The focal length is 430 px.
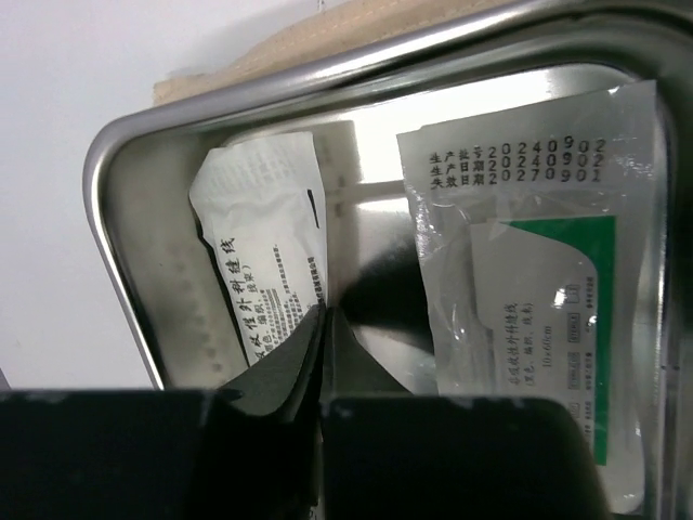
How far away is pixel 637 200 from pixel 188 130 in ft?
0.367

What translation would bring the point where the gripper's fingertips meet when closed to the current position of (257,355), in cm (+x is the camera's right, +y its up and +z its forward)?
(-2.9, -1.8, 1.5)

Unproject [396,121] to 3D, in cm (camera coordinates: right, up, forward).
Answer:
(1.4, 3.8, 11.4)

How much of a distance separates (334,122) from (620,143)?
7.1cm

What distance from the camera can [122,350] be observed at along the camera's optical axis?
0.227m

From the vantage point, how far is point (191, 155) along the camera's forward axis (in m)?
0.135

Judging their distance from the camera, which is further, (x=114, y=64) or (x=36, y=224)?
(x=36, y=224)

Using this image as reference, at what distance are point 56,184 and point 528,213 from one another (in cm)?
20.6

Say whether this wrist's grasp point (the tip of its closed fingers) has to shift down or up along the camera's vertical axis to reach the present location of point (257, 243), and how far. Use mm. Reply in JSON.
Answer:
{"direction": "up", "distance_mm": 24}

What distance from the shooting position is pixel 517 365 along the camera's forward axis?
0.411 feet

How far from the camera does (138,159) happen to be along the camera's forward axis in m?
0.122

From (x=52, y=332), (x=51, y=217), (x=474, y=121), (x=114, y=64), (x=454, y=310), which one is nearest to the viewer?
(x=474, y=121)

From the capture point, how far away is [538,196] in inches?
4.17

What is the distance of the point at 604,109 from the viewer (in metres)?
0.094

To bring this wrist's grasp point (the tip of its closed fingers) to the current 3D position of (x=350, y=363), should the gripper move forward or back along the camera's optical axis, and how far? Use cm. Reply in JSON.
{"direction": "back", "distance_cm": 5.8}

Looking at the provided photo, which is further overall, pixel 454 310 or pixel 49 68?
pixel 49 68

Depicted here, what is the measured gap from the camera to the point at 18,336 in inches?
10.76

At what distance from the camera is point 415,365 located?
14.3cm

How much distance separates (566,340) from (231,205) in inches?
4.26

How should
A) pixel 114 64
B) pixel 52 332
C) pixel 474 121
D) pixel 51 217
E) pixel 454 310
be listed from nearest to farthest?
pixel 474 121 → pixel 454 310 → pixel 114 64 → pixel 51 217 → pixel 52 332

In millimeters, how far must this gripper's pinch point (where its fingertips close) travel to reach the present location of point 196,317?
49

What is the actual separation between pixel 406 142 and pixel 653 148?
2.20 inches

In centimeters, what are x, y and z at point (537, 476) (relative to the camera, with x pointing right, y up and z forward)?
(1.3, -1.5, 2.9)

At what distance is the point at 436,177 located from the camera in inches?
4.51

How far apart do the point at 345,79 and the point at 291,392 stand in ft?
0.199

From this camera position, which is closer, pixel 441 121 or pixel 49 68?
pixel 441 121

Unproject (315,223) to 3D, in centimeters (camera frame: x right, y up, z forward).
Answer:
(-0.9, 1.3, 13.0)
